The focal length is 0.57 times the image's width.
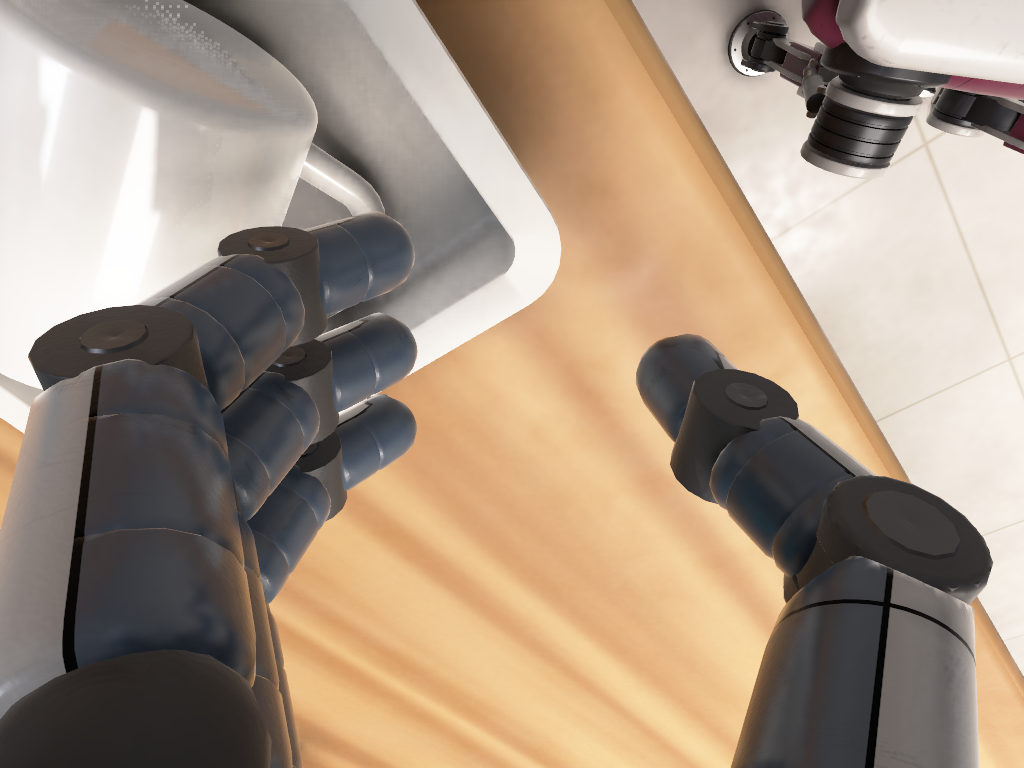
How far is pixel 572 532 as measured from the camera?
310 mm

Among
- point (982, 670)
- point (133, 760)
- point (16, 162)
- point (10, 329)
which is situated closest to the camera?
point (133, 760)

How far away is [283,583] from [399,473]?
178 millimetres

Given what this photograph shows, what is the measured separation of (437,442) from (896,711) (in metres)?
0.227

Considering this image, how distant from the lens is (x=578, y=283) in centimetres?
22.8

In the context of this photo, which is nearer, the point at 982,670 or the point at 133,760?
the point at 133,760

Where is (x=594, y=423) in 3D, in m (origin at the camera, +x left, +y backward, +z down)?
(-0.037, -0.267, 0.018)

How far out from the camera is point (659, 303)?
23.1 cm

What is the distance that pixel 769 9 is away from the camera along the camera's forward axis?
0.980m

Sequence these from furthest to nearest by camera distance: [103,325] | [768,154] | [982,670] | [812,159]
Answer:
[768,154] → [812,159] → [982,670] → [103,325]

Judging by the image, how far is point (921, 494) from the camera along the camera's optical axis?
0.091 m

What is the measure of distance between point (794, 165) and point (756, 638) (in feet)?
3.364

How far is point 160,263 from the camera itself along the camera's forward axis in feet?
0.480

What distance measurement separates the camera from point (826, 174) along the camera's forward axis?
1130mm

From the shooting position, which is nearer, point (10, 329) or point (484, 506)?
point (10, 329)

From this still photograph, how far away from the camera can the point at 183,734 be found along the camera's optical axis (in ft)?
0.126

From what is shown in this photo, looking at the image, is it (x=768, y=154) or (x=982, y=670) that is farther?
(x=768, y=154)

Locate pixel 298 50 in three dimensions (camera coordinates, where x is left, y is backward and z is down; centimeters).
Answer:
(6.5, -18.2, -10.2)

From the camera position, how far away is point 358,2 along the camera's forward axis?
0.440 feet

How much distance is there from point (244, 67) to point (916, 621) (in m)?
0.183

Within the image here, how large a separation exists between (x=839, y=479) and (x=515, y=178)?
0.347 ft

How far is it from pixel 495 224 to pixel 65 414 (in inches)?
6.45

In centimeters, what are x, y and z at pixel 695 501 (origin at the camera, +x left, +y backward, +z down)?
(-9.1, -29.4, 5.8)
